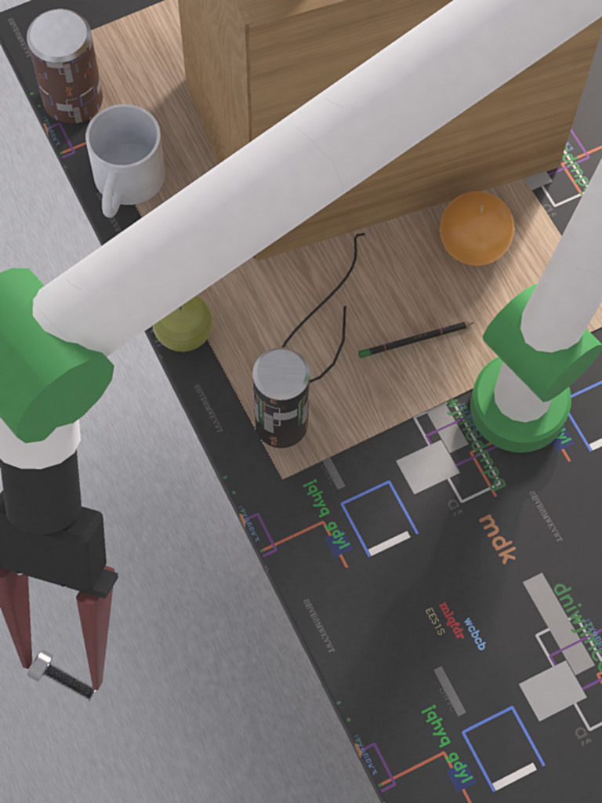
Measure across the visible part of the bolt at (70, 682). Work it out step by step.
Actual size: about 5.1 cm
Edges: (34, 661), (92, 695)
Size in the image = sqrt((92 - 34)^2 + (695 - 661)^2) = 67 px
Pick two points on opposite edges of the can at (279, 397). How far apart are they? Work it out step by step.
Actual size: about 5.1 cm
Edges: (254, 397), (308, 397)
Size in the image = 308 - 254 = 54 px
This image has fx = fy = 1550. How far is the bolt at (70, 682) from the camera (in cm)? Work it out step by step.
Distance from the camera = focal length * actual size / size in the image = 1550 * 5.1 / 67 = 118.0 cm
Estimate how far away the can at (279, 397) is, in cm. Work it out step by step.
Distance from the camera = focal length * actual size / size in the image = 1550 * 5.1 / 54 = 146.4 cm
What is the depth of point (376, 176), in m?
1.556
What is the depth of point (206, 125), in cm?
166.0
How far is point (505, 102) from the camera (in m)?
1.511
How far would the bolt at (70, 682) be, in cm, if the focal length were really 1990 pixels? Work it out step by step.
Distance from the camera = focal length * actual size / size in the image = 1990 * 5.1 / 67 = 151.5 cm
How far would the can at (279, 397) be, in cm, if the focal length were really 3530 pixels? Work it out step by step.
Distance from the camera = focal length * actual size / size in the image = 3530 * 5.1 / 54 = 333.4 cm
